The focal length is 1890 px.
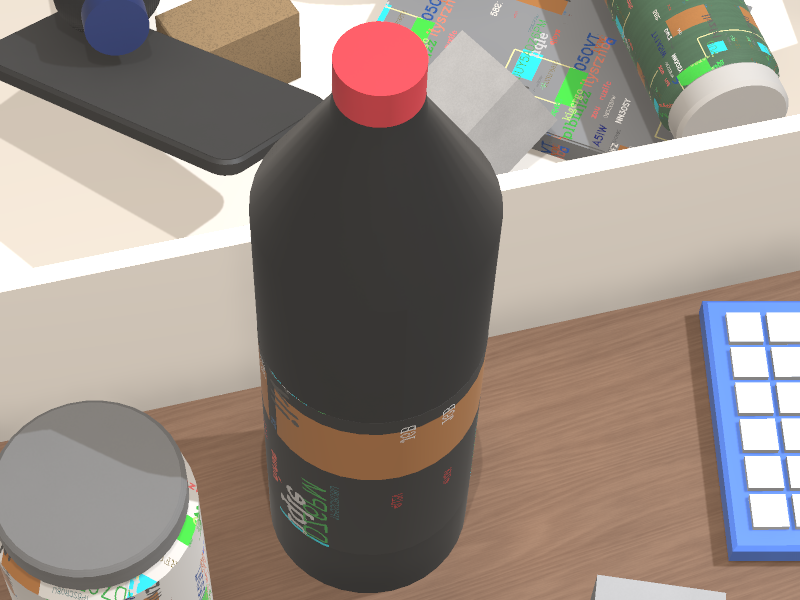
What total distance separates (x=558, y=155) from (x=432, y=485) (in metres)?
0.254

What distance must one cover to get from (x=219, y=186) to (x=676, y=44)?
0.234m

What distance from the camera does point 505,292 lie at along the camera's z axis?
2.842 feet

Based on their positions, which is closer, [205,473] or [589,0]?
[205,473]

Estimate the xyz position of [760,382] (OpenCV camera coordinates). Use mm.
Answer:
(166, 38, 868)

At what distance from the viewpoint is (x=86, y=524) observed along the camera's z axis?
682 millimetres

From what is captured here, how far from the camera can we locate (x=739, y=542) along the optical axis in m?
0.828

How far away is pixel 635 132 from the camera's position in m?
0.941

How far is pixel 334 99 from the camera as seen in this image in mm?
596

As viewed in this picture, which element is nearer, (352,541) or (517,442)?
(352,541)

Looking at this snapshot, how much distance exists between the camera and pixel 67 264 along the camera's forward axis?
2.526 ft

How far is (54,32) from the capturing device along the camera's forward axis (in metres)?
0.910

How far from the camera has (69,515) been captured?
68.3 centimetres

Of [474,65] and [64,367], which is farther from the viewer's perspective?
[474,65]

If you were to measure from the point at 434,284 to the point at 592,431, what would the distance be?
263 mm

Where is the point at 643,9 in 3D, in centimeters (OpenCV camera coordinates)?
(11.8, -14.1, 91.4)

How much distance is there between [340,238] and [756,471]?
0.304m
